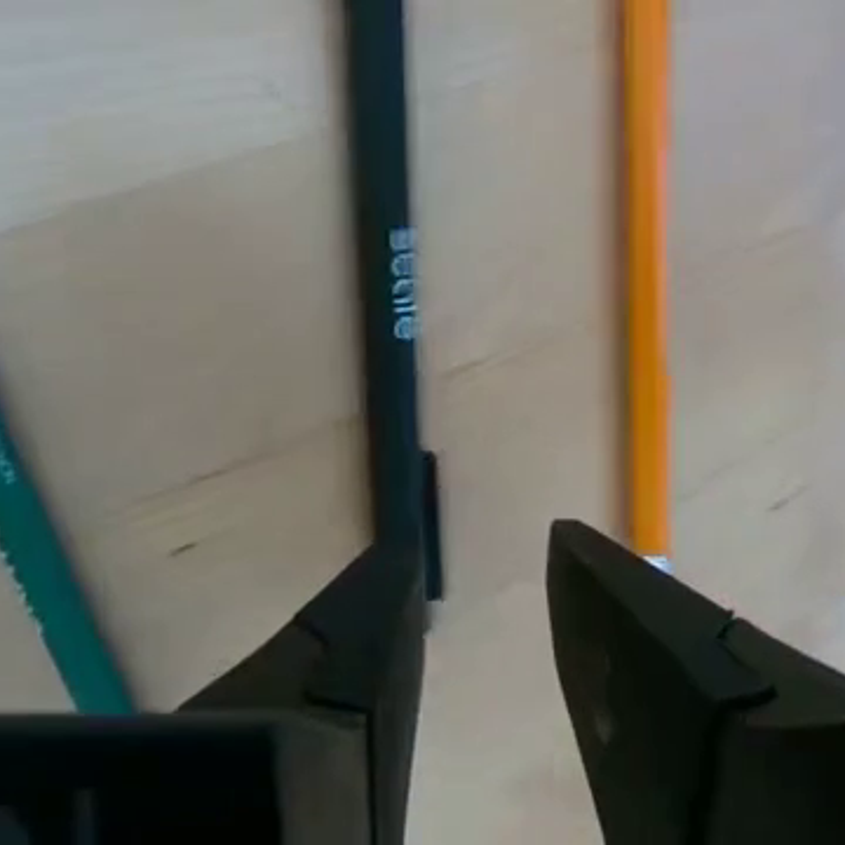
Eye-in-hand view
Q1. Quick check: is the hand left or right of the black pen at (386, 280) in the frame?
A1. right

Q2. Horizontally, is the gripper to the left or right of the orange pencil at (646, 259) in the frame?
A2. left

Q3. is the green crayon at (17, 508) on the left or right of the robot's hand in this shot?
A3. left

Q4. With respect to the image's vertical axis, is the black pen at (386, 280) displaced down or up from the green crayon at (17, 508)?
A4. up

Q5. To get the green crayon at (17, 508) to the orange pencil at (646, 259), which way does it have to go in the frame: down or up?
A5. up

